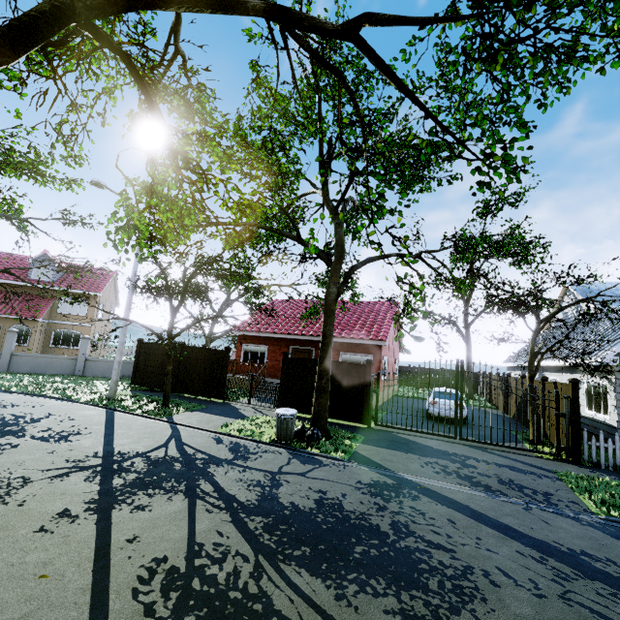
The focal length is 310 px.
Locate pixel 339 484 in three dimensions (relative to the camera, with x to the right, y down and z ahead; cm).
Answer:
(65, 382, 677)

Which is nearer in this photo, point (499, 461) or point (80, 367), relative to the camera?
point (499, 461)

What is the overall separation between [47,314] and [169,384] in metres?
22.5

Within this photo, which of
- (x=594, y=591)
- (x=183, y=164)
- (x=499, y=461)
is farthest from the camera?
(x=499, y=461)

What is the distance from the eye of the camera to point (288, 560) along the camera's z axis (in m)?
4.13

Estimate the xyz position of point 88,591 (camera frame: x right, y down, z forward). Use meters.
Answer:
(-2.38, 3.02, 3.33)

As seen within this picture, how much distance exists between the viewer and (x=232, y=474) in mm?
6781

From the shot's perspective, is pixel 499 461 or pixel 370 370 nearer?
pixel 499 461

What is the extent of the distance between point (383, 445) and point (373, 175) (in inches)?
326

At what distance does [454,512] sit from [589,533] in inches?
92.6

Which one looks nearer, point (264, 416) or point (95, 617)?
point (95, 617)

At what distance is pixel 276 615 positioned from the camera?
325 centimetres

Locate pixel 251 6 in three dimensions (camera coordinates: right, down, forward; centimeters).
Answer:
(-75, -387, 395)

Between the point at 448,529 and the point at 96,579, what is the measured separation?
5.17m

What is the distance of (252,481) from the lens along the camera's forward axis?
648 centimetres

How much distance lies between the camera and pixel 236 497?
18.8 feet

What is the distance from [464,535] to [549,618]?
1.65 metres

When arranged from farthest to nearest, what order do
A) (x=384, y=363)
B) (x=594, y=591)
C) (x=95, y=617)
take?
(x=384, y=363) > (x=594, y=591) > (x=95, y=617)

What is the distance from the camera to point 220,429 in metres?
10.4

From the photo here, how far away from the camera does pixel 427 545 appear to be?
15.6ft

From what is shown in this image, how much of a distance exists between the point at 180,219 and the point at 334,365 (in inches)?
336

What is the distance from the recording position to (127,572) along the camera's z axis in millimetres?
3660

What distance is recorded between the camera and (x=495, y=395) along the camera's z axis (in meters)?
22.5
